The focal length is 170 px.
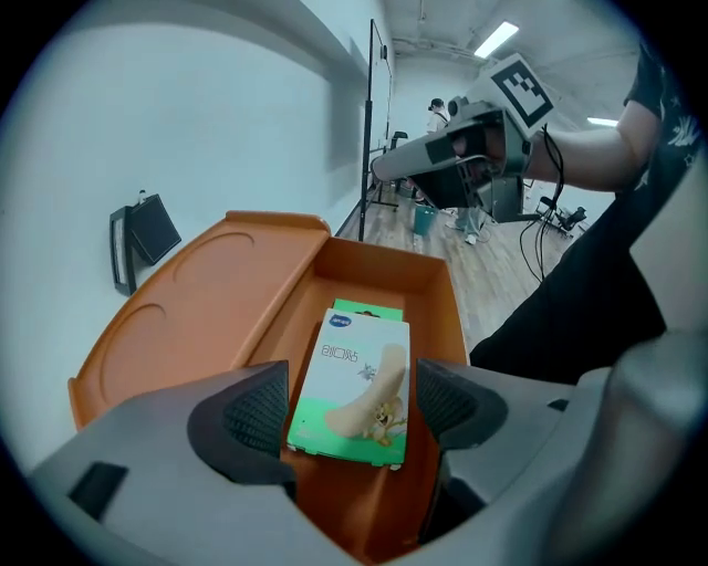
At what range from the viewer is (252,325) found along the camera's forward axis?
0.099 metres

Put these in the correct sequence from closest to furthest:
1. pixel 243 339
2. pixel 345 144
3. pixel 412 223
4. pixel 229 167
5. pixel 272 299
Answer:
pixel 243 339 → pixel 272 299 → pixel 229 167 → pixel 345 144 → pixel 412 223

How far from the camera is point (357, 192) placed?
2.272 meters

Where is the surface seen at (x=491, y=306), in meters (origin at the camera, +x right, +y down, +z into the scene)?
(1.229, 0.221, 1.276)

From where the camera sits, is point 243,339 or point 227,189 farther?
point 227,189

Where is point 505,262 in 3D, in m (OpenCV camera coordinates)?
(1.931, -0.262, 1.754)

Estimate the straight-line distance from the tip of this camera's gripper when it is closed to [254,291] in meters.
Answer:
0.099

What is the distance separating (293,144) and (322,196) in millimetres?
537

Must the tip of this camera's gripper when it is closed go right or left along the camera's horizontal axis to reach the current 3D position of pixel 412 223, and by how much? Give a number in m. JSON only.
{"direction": "right", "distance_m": 0.756}

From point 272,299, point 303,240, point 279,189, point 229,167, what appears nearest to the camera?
point 272,299

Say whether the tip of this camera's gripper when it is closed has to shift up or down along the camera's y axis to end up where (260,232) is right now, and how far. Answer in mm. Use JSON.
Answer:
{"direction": "up", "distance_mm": 110}

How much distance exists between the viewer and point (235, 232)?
167 mm

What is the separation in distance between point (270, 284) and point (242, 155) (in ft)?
2.344

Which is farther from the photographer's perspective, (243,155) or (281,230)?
(243,155)

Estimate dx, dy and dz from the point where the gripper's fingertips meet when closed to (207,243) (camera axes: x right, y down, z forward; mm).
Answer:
(-180, -98, 42)

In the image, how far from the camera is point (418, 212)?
1.816m

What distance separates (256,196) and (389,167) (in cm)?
72.7

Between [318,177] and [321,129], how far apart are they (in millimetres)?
353

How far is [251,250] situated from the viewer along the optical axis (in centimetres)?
14.8

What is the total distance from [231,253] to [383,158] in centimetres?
17.6

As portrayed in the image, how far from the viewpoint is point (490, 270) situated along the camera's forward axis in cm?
161.8

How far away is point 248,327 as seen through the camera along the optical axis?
9.7cm

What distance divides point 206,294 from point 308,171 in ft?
3.747

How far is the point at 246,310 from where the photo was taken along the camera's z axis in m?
0.106

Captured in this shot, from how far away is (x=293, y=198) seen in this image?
0.902 meters

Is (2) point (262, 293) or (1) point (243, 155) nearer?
(2) point (262, 293)

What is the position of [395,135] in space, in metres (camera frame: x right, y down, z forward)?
(0.757, -2.883, 2.600)
